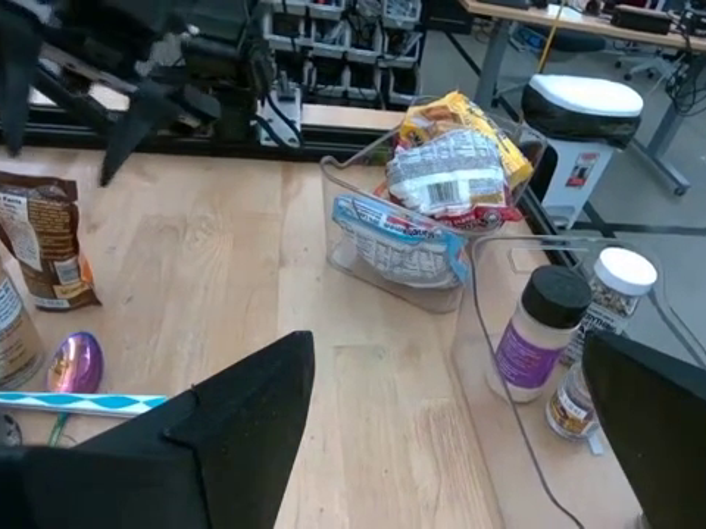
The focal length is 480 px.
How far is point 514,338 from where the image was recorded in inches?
13.62

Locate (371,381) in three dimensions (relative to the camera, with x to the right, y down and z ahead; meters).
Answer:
(0.016, 0.095, 0.387)

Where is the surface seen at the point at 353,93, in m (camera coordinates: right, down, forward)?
(0.009, -0.788, 2.200)

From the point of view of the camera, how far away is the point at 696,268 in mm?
2005

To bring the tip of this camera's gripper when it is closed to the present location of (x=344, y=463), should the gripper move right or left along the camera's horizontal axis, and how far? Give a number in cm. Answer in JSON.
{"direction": "left", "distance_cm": 2.7}

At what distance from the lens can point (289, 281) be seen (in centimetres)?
46.7

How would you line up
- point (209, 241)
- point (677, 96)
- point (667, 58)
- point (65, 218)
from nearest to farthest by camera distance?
point (65, 218), point (209, 241), point (677, 96), point (667, 58)

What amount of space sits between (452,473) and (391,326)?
14.1 centimetres

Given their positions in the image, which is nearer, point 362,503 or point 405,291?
point 362,503

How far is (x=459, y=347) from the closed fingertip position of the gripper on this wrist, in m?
0.33

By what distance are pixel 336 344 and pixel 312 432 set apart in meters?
0.08

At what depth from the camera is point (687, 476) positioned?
0.07 metres

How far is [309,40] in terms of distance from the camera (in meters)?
2.09

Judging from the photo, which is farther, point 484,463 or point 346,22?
point 346,22

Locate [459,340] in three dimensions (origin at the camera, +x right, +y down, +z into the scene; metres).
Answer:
(0.098, 0.069, 0.427)

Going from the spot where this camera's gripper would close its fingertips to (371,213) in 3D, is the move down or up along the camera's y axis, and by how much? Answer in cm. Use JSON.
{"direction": "up", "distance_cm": 6.4}

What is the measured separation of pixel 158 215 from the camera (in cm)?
52.4

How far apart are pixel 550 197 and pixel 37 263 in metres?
1.93

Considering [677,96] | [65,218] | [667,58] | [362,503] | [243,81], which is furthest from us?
[667,58]

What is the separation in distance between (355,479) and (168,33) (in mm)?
331

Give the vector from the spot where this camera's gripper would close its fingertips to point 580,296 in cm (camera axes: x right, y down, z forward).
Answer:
(13.5, 0.3, 20.6)

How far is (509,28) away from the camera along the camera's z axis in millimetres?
2241

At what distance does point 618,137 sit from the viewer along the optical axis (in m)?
1.74

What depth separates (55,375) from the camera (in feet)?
1.16

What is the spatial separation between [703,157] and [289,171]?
3.37 m

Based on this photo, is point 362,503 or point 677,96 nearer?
point 362,503

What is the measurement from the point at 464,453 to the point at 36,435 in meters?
0.29
